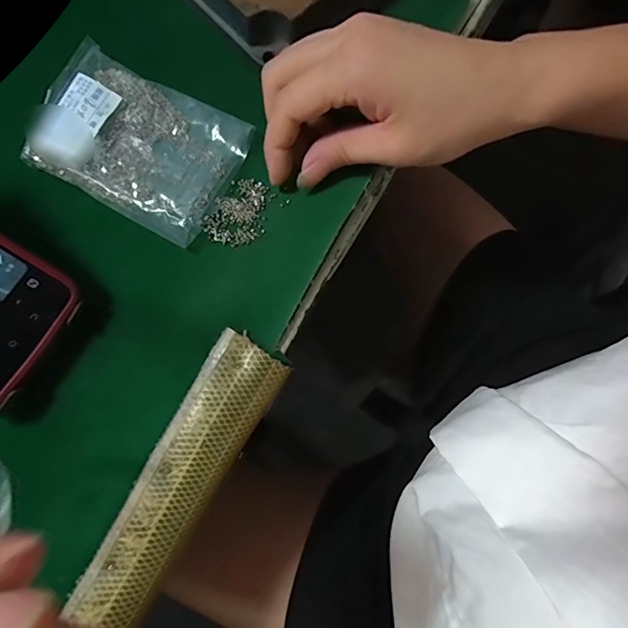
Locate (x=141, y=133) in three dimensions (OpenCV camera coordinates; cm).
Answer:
(-10.0, -10.4, 26.7)

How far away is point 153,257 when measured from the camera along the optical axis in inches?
10.25

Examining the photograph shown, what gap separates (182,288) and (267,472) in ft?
2.538

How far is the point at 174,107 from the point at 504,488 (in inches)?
10.42

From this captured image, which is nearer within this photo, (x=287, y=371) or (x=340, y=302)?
(x=287, y=371)

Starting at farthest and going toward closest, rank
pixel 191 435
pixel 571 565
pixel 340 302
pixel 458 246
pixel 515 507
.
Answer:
pixel 340 302 > pixel 458 246 > pixel 191 435 > pixel 515 507 > pixel 571 565

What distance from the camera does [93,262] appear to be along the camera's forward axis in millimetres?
260

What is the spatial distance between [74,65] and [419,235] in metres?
0.358

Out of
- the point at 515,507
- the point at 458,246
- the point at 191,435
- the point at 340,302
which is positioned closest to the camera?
the point at 515,507

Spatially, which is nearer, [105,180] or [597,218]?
[105,180]

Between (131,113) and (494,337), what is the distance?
387 mm

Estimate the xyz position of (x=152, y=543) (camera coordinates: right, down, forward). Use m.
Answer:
(-0.080, 0.114, 0.230)

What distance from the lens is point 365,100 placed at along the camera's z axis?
21.2cm

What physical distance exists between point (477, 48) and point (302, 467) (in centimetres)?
87.7

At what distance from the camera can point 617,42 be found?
223 millimetres

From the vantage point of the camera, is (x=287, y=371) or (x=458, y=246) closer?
(x=287, y=371)

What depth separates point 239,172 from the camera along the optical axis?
267 mm

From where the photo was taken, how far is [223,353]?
0.246 metres

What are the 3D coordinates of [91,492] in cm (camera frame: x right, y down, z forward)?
(-11.6, 9.3, 24.1)

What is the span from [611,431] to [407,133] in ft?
0.503

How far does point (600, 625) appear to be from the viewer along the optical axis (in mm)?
128

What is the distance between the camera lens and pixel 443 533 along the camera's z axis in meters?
0.213

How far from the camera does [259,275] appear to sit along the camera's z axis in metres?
0.256
